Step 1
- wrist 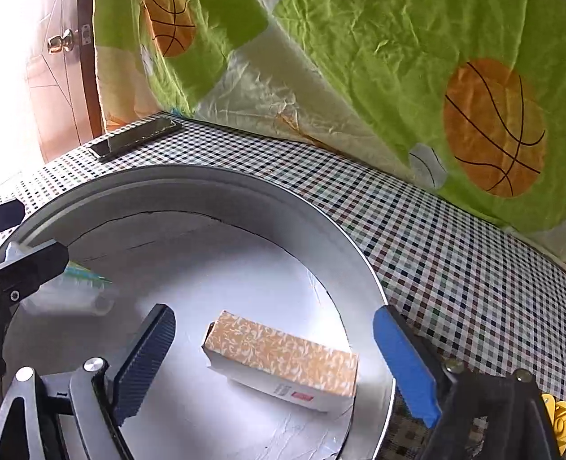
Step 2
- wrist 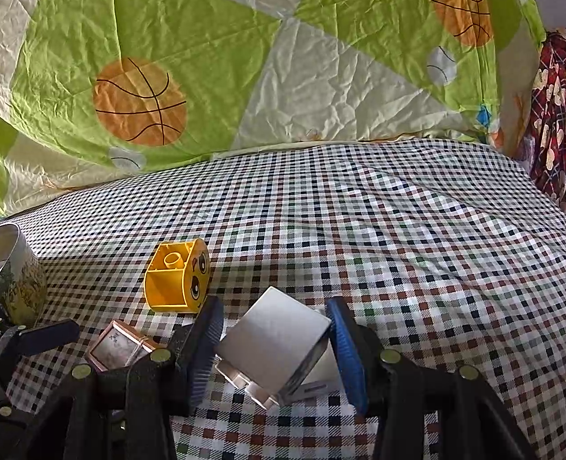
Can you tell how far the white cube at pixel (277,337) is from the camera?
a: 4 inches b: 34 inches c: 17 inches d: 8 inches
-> a
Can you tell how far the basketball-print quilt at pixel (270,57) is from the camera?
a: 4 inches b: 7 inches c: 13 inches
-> c
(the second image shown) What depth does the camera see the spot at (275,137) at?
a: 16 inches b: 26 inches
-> a
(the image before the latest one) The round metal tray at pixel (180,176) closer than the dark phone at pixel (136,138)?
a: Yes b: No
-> a
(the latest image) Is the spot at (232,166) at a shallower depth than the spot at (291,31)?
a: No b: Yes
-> a
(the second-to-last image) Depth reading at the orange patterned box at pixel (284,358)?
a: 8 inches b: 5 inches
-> b
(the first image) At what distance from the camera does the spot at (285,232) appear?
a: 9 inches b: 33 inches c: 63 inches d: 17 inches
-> a
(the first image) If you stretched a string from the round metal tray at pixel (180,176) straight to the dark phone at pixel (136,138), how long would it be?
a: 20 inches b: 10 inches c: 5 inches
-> b
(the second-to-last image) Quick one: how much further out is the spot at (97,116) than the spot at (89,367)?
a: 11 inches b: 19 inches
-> b
